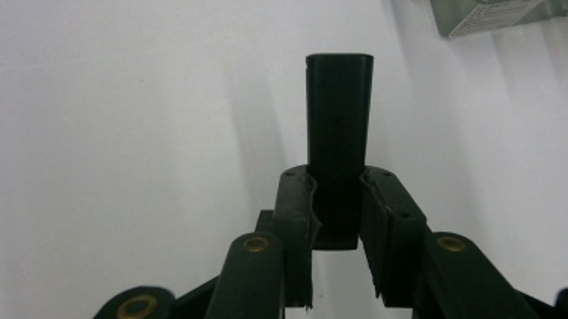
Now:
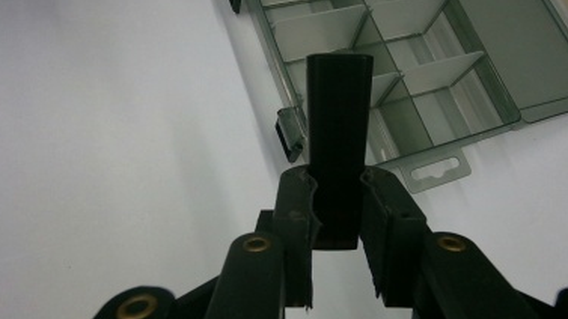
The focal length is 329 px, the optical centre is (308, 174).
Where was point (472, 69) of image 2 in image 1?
out of view
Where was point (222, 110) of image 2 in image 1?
out of view
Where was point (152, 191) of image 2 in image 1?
[240, 9]
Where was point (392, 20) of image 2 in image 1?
out of view
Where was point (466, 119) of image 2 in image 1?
out of view
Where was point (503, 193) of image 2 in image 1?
out of view
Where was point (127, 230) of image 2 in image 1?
[208, 51]
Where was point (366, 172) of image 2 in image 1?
on the gripper
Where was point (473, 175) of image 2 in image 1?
out of view
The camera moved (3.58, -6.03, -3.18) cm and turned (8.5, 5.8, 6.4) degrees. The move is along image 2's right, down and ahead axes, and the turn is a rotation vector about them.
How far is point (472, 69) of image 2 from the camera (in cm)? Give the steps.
Match in image 1: out of view, so can't triangulate
Depth ≈ 22.0 cm
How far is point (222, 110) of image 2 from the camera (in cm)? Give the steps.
Match in image 1: out of view, so can't triangulate
Depth ≈ 21.3 cm
